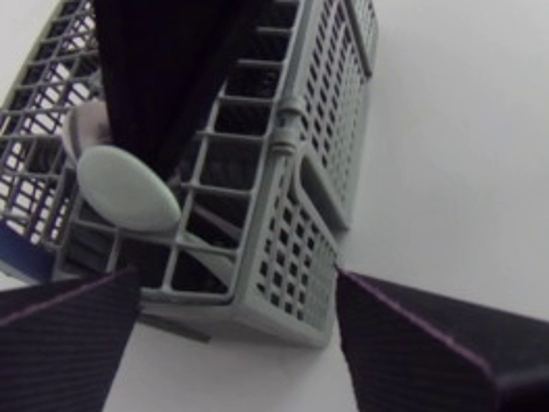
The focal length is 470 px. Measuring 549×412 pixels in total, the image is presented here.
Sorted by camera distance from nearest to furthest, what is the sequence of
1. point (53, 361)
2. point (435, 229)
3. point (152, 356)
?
1. point (53, 361)
2. point (435, 229)
3. point (152, 356)

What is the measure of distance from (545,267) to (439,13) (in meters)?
0.177

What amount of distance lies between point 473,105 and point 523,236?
82 millimetres

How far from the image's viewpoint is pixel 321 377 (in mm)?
221

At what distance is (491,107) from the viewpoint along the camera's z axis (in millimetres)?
245

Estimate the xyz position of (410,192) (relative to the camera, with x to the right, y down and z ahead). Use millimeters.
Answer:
(72, -6, 243)

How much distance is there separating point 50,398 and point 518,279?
20.8 centimetres

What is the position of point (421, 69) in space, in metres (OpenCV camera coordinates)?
(0.090, -0.081, 0.269)

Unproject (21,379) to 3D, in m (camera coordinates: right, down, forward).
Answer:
(-0.037, 0.027, 0.060)

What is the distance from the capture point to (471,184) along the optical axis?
23.3 cm

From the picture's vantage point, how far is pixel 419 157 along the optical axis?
0.816ft

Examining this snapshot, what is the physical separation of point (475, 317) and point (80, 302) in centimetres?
6.6

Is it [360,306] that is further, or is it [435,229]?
[435,229]

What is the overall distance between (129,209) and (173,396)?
0.154 meters

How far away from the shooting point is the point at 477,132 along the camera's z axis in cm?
24.2

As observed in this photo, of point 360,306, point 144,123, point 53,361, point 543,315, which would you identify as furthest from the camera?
point 543,315

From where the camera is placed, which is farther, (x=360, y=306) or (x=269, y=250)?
(x=269, y=250)

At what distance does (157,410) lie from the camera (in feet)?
0.783

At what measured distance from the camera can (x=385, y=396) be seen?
7.9 cm

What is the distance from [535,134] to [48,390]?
252mm

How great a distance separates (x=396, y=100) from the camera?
26.7 cm

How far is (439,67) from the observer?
10.47 inches

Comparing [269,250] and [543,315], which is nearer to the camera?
[269,250]
